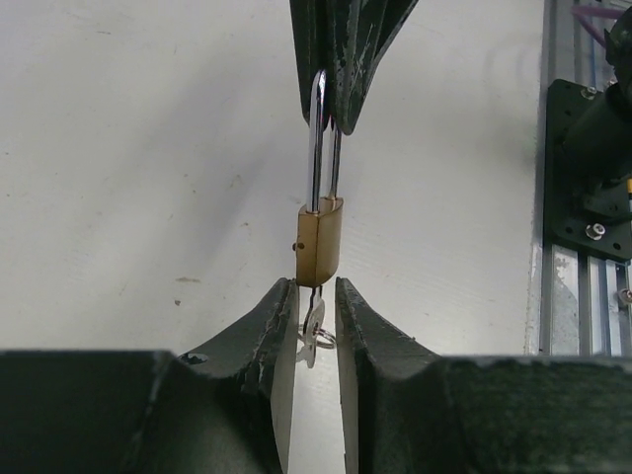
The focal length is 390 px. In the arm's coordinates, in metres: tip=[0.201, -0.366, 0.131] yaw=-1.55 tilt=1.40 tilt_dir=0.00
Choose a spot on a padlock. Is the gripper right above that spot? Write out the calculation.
Padlock: pixel (317, 247)
Spot straight below the gripper: (316, 287)
Offset right in the image ≈ -0.003 m
Offset up in the image ≈ 0.004 m
Image right, in the arm's axes = (cos(yaw), sin(yaw)) = (cos(-1.55), sin(-1.55)) = (0.021, -1.000)
Image up, in the arm's axes = (-sin(yaw), cos(yaw)) = (1.000, 0.021)
Move = offset right × image right + offset up × image up = -0.003 × (0.021, -1.000) + 0.004 × (1.000, 0.021) = (0.004, 0.003) m
Target = tip + move = (0.201, -0.366) + (0.004, 0.003) = (0.205, -0.363) m
Distance to move = √(0.004² + 0.003²) = 0.005 m
Lined up (within 0.02 m)? 0.005 < 0.02, so yes
